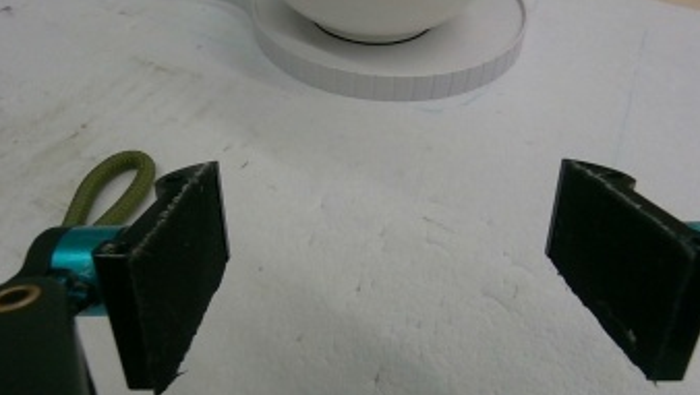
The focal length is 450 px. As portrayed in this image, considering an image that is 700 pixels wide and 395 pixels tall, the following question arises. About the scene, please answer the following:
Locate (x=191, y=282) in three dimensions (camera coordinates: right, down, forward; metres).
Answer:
(-0.032, 0.017, 0.090)

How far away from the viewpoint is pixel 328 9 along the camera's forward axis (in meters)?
0.218

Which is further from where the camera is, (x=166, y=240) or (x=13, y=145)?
(x=13, y=145)

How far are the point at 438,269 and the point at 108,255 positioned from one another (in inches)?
4.80

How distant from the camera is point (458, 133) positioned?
219mm

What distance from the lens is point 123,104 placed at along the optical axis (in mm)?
230

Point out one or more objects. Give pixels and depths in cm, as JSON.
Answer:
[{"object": "keychain", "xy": [108, 187], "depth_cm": 19.2}]

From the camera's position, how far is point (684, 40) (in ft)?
0.921

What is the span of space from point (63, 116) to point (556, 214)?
228mm

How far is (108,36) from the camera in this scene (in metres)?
0.273

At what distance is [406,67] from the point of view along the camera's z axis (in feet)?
0.761

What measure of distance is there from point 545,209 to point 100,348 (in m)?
0.174

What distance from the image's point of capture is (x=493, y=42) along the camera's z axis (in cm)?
25.0

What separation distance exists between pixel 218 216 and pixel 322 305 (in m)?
0.064

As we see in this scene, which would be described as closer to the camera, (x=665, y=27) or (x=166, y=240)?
(x=166, y=240)

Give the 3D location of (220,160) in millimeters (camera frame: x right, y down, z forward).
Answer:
(-58, -17, 204)

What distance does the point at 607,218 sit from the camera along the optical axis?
88 mm

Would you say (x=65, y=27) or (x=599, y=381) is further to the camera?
(x=65, y=27)
